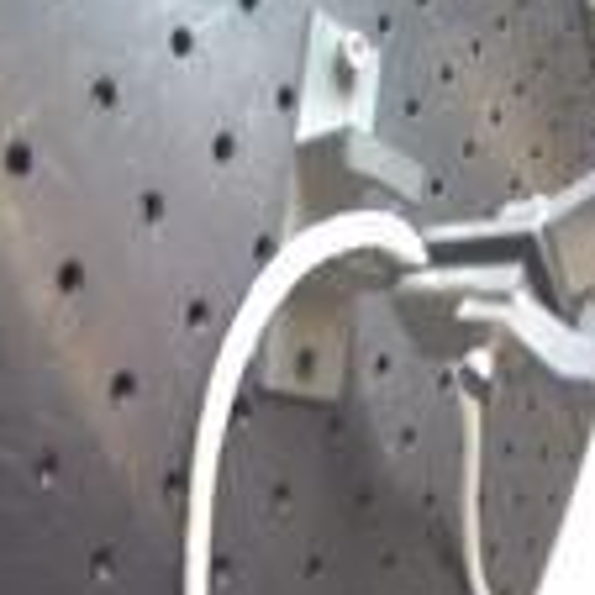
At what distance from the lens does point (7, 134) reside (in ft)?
0.363

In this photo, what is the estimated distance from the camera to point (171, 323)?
5.36 inches

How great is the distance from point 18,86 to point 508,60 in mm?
199

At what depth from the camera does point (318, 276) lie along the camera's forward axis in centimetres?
15.7

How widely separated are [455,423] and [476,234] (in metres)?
0.096

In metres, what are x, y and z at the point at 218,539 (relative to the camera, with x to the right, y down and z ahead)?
(-0.022, 0.050, 0.145)

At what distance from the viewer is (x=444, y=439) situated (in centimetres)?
20.1

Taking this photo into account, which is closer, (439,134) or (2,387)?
(2,387)

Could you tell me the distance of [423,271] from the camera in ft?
0.420

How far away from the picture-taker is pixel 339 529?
0.171 metres

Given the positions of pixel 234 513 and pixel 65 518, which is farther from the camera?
pixel 234 513

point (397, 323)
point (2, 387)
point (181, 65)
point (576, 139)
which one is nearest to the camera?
point (2, 387)

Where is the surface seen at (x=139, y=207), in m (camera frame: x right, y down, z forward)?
(-0.039, -0.016, 0.132)

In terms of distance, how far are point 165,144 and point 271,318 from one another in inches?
1.78

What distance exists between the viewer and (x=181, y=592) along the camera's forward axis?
138mm

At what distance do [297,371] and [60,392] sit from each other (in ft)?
0.236

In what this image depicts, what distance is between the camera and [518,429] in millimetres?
234
